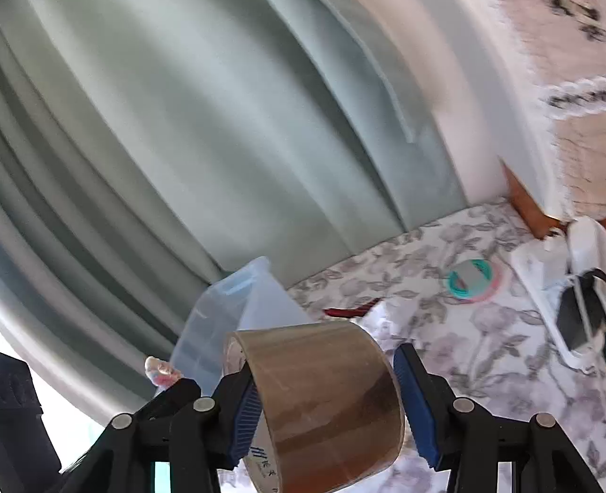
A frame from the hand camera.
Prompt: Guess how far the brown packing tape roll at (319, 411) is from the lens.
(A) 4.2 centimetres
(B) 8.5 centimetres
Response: (B) 8.5 centimetres

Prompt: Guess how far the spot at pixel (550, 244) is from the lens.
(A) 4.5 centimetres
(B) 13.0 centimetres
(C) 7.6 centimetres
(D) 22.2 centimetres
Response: (D) 22.2 centimetres

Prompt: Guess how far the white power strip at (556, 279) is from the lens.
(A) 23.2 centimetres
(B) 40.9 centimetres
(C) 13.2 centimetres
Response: (A) 23.2 centimetres

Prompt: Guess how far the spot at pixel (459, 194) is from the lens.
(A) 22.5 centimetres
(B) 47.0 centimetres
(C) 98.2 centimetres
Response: (B) 47.0 centimetres

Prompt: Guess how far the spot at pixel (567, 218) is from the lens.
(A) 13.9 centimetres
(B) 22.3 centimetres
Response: (B) 22.3 centimetres

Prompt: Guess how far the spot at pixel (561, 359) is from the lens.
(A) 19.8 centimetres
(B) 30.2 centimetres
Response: (A) 19.8 centimetres

